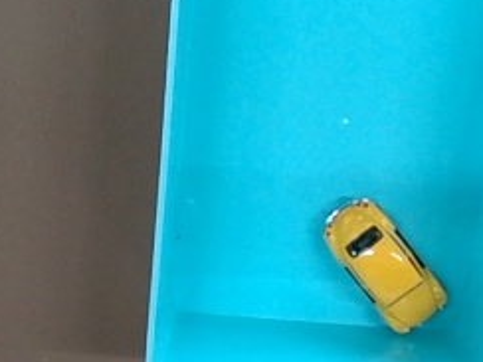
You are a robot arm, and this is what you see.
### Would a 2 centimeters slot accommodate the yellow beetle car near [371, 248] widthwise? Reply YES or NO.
NO.

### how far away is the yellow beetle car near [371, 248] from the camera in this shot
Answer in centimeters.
52.8 centimeters.

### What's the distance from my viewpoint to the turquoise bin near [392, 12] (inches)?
20.1 inches.

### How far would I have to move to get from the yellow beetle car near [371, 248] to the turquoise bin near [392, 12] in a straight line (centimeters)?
15.9 centimeters.

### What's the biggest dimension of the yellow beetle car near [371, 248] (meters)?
0.104 meters.

